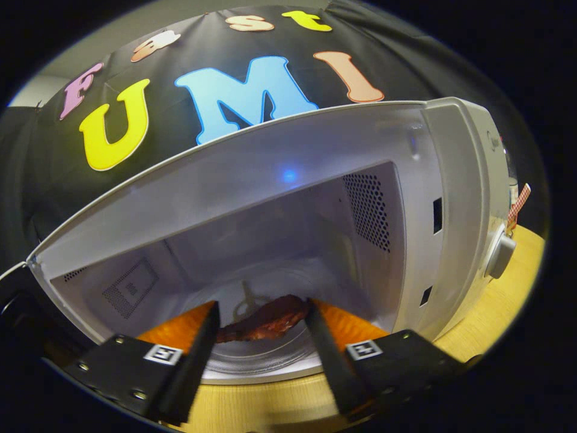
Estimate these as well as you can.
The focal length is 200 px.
- The spot at pixel column 219, row 105 is how far from the camera? A rough figure will do.
- 42 centimeters
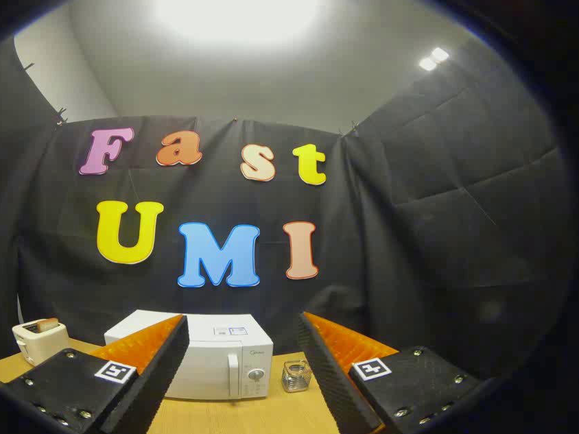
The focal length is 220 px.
- The microwave at column 217, row 360 is how far from the camera? A rough figure will do.
- 38 centimeters
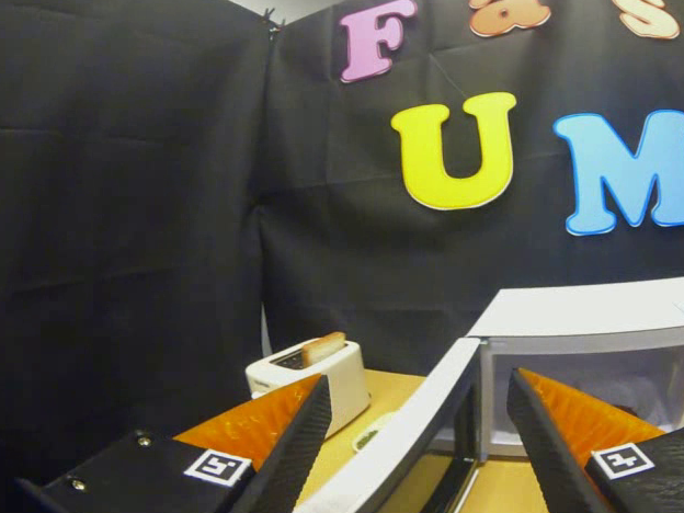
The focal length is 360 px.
- The toaster at column 345, row 387 is how far from the camera? A rough figure will do.
- 59 centimeters
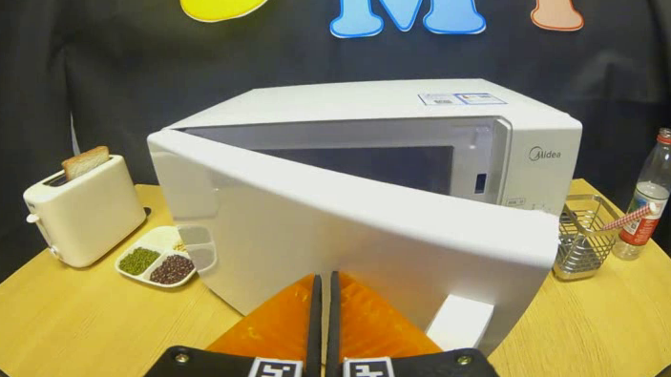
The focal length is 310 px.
- The toaster at column 85, row 208 is how far from the camera? A rough figure will do.
- 40 centimeters
